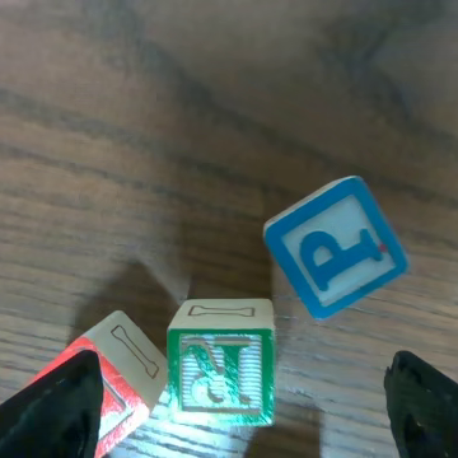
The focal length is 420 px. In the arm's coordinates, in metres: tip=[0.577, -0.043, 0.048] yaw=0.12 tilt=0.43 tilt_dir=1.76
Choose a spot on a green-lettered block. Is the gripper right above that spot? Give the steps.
Green-lettered block: at (222, 328)
Going straight down, the gripper lands at: (239, 350)
Gap right in the image ≈ -0.005 m
Gap up in the image ≈ 0.007 m
Image right, in the arm's axes = (cos(yaw), sin(yaw)) = (cos(0.12), sin(0.12)) = (0.993, 0.120)
Image up, in the arm's axes = (-sin(yaw), cos(yaw)) = (-0.120, 0.993)
Move = gap right × image right + gap up × image up = -0.005 × (0.993, 0.120) + 0.007 × (-0.120, 0.993) = (-0.006, 0.006) m
Target = tip + move = (0.577, -0.043) + (-0.006, 0.006) = (0.571, -0.037) m
Length of the move = √((-0.006)² + 0.006²) = 0.008 m
Lined up (within 0.02 m)? 0.008 < 0.02, so yes
